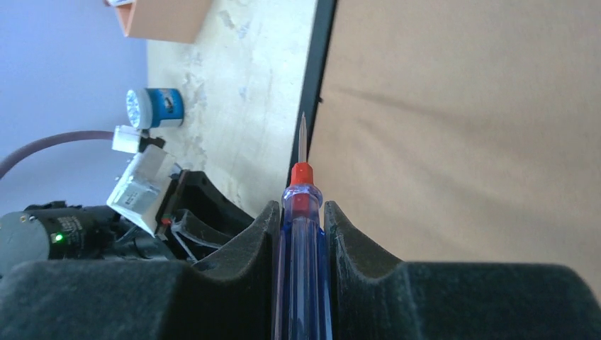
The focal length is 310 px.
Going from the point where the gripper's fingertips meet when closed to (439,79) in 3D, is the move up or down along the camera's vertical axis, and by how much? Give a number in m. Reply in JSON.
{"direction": "up", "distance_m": 0.075}

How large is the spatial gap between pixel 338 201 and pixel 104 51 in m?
0.563

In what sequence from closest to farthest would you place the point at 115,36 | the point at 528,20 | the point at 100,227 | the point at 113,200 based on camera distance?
the point at 528,20, the point at 113,200, the point at 100,227, the point at 115,36

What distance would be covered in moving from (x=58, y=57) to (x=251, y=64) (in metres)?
0.412

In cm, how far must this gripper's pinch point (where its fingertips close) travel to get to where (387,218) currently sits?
11.1

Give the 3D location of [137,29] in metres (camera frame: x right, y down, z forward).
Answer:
(-0.216, -0.186, 0.388)

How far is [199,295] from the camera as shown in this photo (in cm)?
4.2

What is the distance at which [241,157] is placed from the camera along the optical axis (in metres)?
0.409

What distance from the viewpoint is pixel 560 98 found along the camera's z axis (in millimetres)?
152

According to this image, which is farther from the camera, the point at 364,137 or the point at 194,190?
the point at 194,190

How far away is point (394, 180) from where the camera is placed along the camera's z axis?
228 millimetres

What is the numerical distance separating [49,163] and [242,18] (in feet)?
1.683

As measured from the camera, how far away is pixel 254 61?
1.156 ft

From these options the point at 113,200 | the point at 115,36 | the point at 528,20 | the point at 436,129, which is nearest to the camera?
the point at 528,20

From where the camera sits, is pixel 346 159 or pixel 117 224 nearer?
pixel 346 159

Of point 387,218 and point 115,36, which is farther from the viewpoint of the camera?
point 115,36

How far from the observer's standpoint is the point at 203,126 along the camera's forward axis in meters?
0.473

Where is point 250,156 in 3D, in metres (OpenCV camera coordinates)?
(-0.071, -0.023, 0.393)

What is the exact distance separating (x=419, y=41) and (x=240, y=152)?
27.2 centimetres

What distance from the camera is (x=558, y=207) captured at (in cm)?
16.0

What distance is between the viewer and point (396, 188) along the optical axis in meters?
0.227

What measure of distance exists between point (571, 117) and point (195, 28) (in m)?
0.435

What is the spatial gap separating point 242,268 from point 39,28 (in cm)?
65.5

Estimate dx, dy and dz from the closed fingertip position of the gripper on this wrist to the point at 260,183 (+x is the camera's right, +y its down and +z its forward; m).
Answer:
(-0.056, -0.004, 0.238)

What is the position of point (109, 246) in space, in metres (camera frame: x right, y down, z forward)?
(-0.191, 0.070, 0.296)

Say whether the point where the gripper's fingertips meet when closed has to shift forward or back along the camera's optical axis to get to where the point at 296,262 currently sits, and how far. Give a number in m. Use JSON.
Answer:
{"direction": "back", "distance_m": 0.037}

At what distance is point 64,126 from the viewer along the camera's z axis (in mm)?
577
